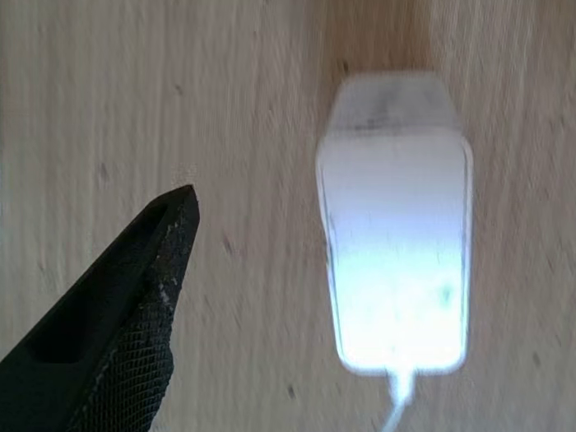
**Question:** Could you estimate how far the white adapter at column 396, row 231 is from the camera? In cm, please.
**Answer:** 9.6cm

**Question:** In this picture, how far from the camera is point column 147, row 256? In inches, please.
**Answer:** 3.7in

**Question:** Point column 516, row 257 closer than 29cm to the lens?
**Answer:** yes

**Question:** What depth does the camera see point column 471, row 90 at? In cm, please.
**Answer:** 14.2cm

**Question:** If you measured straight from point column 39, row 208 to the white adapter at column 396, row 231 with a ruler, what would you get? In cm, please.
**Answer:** 12.3cm

